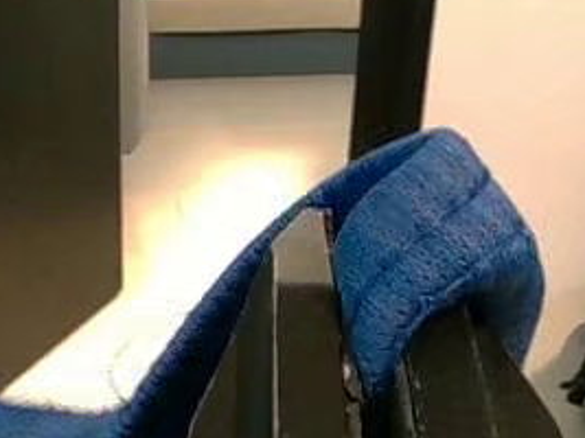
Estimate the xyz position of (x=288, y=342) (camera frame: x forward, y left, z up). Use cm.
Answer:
(7.7, 0.0, -1.0)

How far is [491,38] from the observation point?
100.2cm

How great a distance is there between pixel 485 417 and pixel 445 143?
0.033m

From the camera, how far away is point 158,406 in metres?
0.105

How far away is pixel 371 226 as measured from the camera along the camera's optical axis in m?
0.085

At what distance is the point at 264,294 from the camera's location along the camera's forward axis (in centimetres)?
8.4

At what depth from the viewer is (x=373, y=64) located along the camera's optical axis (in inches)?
42.84

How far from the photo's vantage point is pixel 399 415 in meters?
0.075

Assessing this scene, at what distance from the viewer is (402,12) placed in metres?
1.010

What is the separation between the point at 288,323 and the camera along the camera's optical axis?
79 millimetres

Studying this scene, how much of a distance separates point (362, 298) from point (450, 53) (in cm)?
95.4

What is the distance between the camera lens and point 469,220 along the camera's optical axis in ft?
0.279

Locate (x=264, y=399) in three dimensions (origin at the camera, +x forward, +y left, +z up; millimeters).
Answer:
(73, 2, -14)

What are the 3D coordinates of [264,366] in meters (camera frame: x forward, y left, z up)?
(0.076, 0.003, -0.012)
